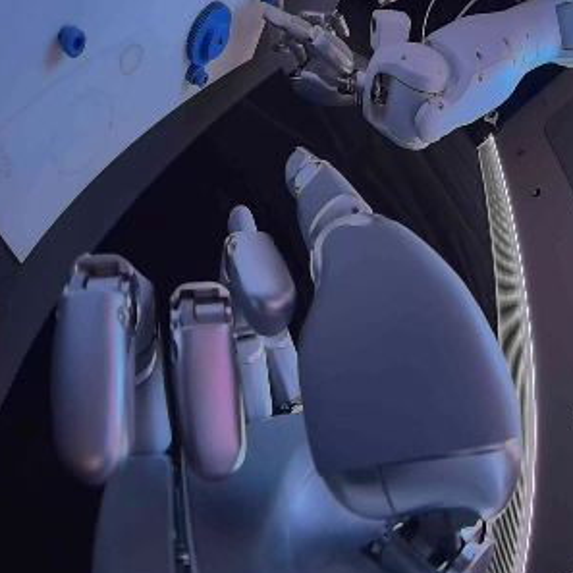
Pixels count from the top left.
> I'd like the distance from the camera to the surface at (508, 209). (in millimeters)
Roughly 1497 mm from the viewpoint.
> The surface at (124, 191) — depth? (in millimeters)
It's roughly 290 mm from the lens.
> Could you check which is nearer to the camera, the surface at (516, 253) or the surface at (103, 58)?
The surface at (103, 58) sits closer.
> Depth check: which is nearer the camera, the surface at (494, 199) or the surface at (180, 4)?
The surface at (180, 4) is nearer the lens.
> Estimate the camera's range to the surface at (521, 377). (in millimeters)
About 954 mm from the camera.
> Using depth, how far is the surface at (521, 377) from the surface at (508, 209)? (in millimeters)
Roughly 1141 mm in a straight line.
